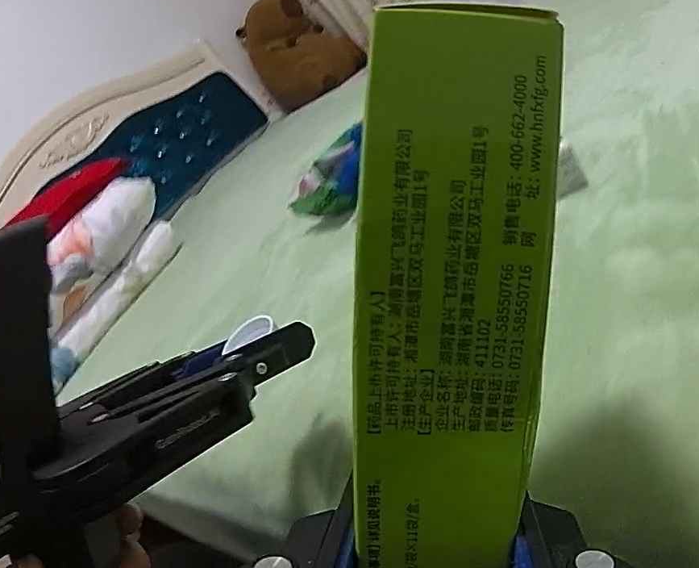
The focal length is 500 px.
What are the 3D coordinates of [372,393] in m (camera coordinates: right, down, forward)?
(0.004, 0.018, 0.083)

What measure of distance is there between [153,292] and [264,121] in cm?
146.1

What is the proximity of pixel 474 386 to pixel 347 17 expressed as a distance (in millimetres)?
2669

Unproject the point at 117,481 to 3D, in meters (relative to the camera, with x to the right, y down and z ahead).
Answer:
(-0.078, 0.060, 0.140)

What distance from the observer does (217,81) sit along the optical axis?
2.17 metres

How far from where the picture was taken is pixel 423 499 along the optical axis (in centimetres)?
8.4

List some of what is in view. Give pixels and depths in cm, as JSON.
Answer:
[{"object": "tall green medicine box", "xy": [455, 311], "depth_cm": 7.9}]

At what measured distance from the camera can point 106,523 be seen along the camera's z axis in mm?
164

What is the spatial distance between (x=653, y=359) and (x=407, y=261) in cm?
14.0

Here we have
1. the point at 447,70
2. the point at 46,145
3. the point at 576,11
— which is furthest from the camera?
the point at 46,145

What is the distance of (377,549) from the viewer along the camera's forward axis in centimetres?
8.7

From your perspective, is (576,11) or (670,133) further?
(576,11)

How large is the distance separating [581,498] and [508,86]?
0.14 m

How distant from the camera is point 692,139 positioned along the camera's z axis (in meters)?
0.26

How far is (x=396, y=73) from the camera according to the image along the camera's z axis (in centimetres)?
7.4

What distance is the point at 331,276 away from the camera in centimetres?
43.0

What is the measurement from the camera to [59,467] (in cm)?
13.4

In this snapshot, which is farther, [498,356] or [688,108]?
[688,108]
